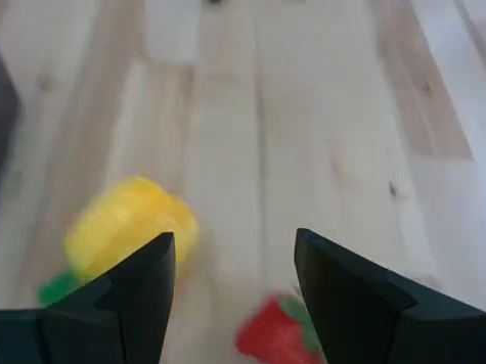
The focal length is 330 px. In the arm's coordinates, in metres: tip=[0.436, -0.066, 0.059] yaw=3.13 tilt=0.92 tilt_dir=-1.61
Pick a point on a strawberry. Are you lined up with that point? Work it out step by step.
Strawberry: pixel (276, 329)
Going straight down, the gripper lands at: (219, 293)
Error right in the picture ≈ 0.020 m
Error up in the picture ≈ -0.021 m
Picture right, in the arm's axes = (cos(yaw), sin(yaw)) = (cos(3.13), sin(3.13)) = (-1.000, 0.012)
Picture up, in the arm's axes = (-sin(yaw), cos(yaw)) = (-0.012, -1.000)
Move = error right × picture right + error up × picture up = 0.020 × (-1.000, 0.012) + (-0.021) × (-0.012, -1.000) = (-0.020, 0.021) m
Goal = tip + move = (0.436, -0.066) + (-0.020, 0.021) = (0.416, -0.045) m
Distance to move = √((-0.020)² + 0.021²) = 0.029 m
Lined up (within 0.02 m)? 0.029 ≥ 0.02, so no
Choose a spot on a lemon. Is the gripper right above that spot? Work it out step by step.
Lemon: pixel (133, 227)
Going straight down, the gripper lands at: (219, 293)
Error right in the picture ≈ -0.036 m
Error up in the picture ≈ 0.014 m
Picture right, in the arm's axes = (cos(yaw), sin(yaw)) = (cos(3.13), sin(3.13)) = (-1.000, 0.012)
Picture up, in the arm's axes = (-sin(yaw), cos(yaw)) = (-0.012, -1.000)
Move = error right × picture right + error up × picture up = -0.036 × (-1.000, 0.012) + 0.014 × (-0.012, -1.000) = (0.036, -0.014) m
Goal = tip + move = (0.436, -0.066) + (0.036, -0.014) = (0.472, -0.080) m
Distance to move = √(0.036² + (-0.014)²) = 0.039 m
Lined up (within 0.02 m)? 0.039 ≥ 0.02, so no
